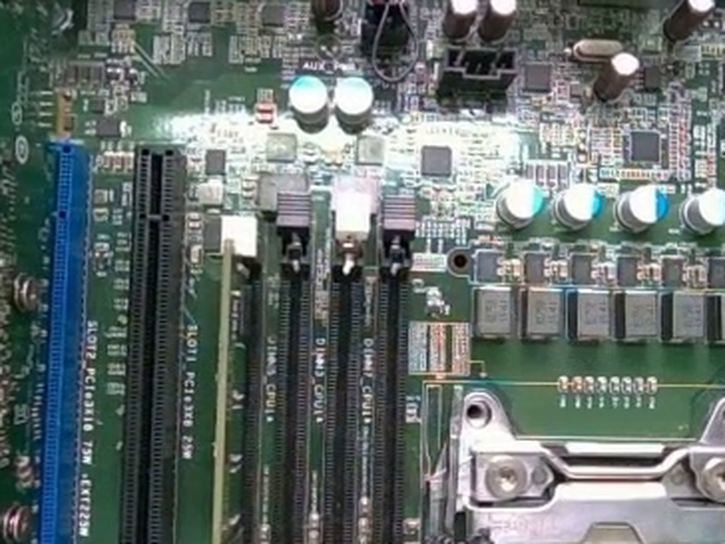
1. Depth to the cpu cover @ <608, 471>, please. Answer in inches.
6.3 inches.
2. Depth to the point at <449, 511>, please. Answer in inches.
6.4 inches.
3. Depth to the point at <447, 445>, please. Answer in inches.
6.5 inches.
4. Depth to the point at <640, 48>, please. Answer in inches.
6.8 inches.
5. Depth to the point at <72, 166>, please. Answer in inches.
6.3 inches.
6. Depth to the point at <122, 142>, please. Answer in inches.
6.7 inches.
